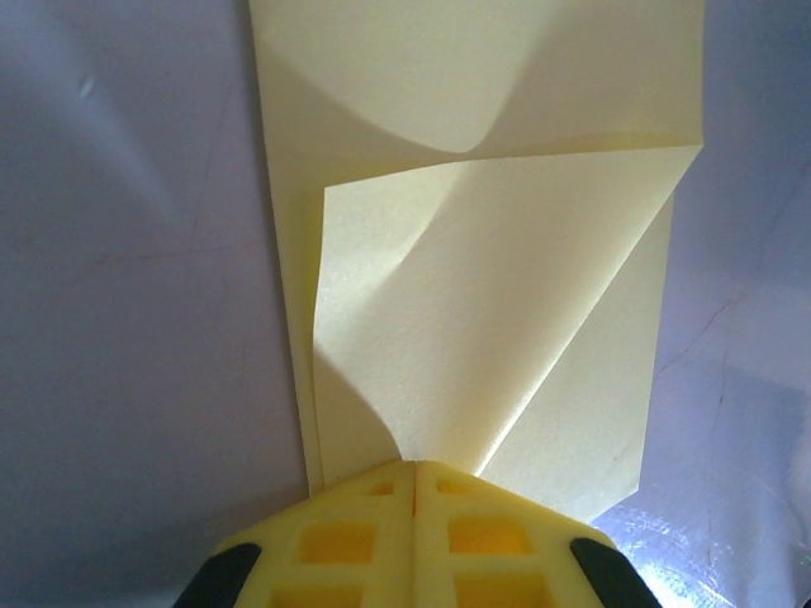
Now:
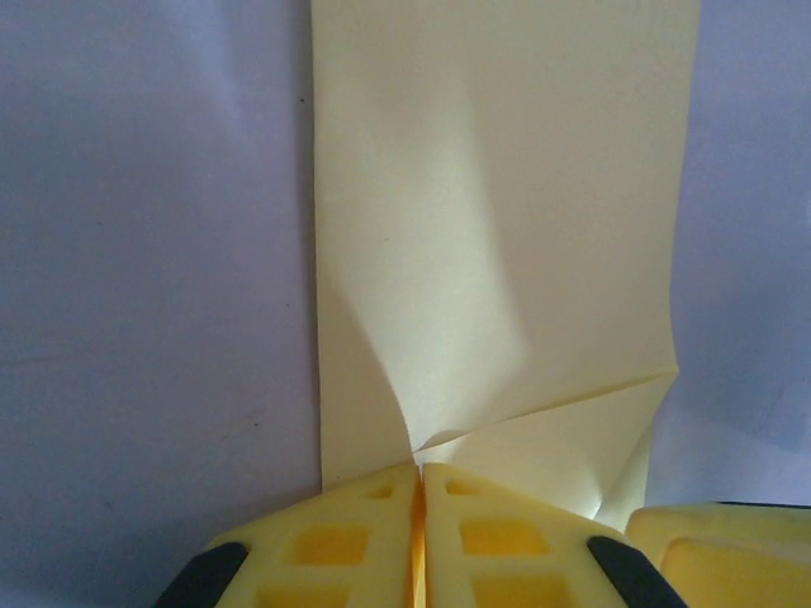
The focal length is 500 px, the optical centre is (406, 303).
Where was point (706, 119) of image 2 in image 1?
out of view
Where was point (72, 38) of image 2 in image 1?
out of view
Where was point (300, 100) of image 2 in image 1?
out of view
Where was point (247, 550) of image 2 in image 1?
on the gripper
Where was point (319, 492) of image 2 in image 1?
on the gripper
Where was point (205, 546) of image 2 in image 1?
on the gripper
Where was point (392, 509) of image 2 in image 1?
on the gripper
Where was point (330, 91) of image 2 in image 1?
out of view
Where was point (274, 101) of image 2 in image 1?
out of view
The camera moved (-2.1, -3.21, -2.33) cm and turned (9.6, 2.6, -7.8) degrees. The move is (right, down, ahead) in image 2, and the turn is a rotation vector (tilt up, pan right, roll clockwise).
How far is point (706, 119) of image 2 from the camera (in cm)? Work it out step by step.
Match in image 1: out of view, so can't triangulate
Depth by eye ≈ 12.5 cm
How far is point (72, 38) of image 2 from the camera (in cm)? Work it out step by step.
Match in image 1: out of view, so can't triangulate
Depth by eye ≈ 5.4 cm
